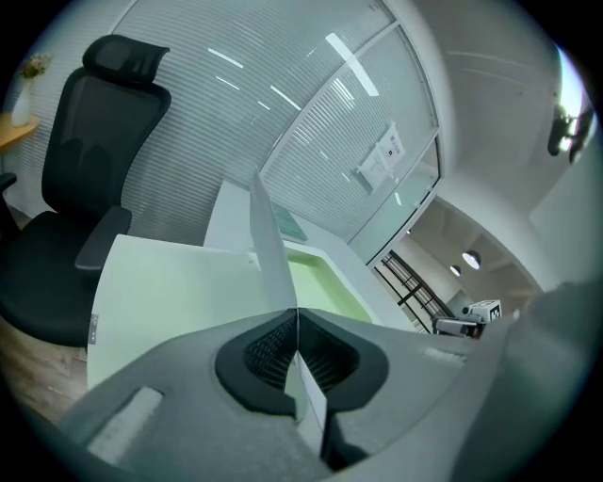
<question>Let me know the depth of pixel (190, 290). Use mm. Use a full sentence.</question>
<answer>Pixel (190, 290) lies at roughly 179 mm from the camera.</answer>
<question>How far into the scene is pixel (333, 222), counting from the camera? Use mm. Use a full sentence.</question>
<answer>Relative to the camera, pixel (333, 222) sits at a depth of 1138 mm.</answer>
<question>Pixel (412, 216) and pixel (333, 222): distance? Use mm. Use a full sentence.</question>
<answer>The distance of pixel (412, 216) from pixel (333, 222) is about 1461 mm.</answer>
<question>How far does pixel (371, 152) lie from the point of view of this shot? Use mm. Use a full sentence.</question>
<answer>In this image, the depth of pixel (371, 152) is roughly 846 mm.</answer>
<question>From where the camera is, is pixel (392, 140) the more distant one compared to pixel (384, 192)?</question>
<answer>no</answer>
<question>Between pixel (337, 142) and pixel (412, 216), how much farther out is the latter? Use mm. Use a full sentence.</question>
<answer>Compared with pixel (337, 142), pixel (412, 216) is farther from the lens by 969 mm.</answer>
